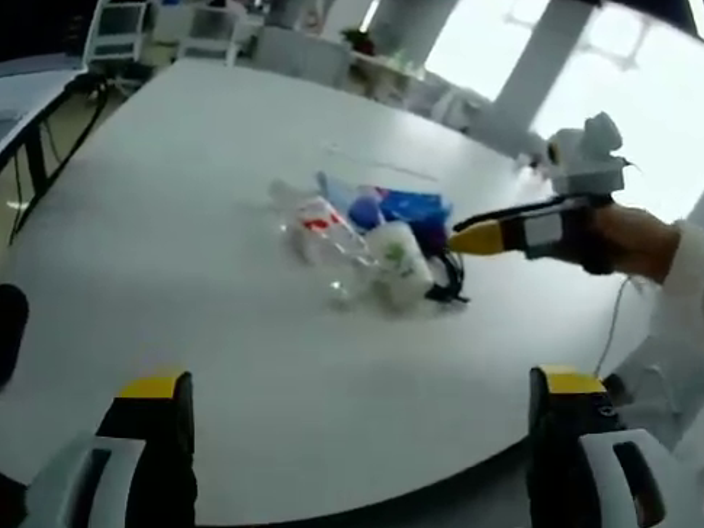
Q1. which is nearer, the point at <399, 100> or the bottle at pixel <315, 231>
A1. bottle at pixel <315, 231>

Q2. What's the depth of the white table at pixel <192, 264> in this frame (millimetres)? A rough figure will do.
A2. 289

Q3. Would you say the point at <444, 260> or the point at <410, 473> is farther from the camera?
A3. point at <444, 260>

